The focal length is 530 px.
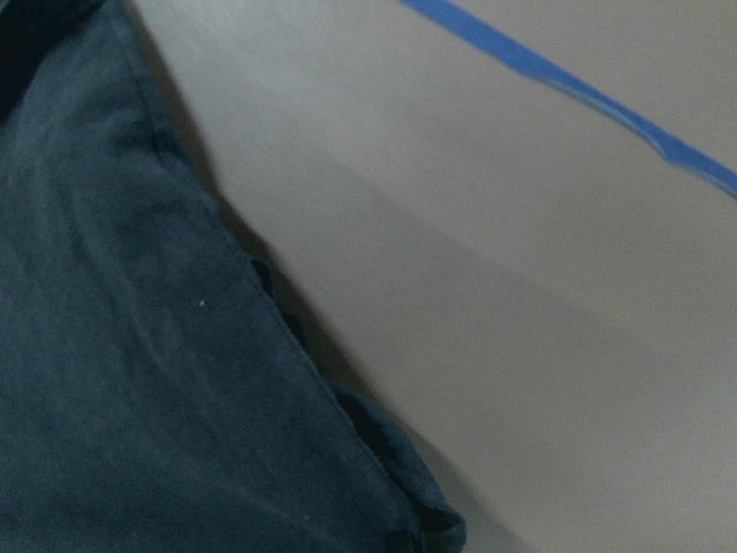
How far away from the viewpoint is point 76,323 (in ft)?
0.739

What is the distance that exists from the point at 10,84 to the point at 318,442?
206 millimetres

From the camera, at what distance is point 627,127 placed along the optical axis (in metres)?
0.199

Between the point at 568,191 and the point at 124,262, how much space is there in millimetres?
177

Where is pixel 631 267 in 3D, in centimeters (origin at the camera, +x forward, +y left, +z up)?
(20.1, -9.9, 0.3)

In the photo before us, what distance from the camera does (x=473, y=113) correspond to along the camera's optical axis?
206mm

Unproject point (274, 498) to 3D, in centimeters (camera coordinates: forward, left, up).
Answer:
(19.9, 3.6, -8.4)

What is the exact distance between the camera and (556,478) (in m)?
0.208

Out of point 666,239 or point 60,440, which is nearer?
point 666,239

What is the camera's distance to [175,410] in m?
0.212

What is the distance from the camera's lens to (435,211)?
0.690ft

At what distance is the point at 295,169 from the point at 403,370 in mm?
93

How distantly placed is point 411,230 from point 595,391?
9.4 centimetres

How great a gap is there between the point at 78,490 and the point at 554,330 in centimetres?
20.7

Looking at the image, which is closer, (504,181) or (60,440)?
(504,181)

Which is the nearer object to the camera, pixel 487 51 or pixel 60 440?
pixel 487 51

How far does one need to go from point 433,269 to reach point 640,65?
4.23 inches

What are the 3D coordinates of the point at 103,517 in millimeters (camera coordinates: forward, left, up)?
(220, 111, -101)

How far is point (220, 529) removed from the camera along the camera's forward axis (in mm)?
205

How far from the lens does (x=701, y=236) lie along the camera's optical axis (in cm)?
19.7

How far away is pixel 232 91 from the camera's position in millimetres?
220
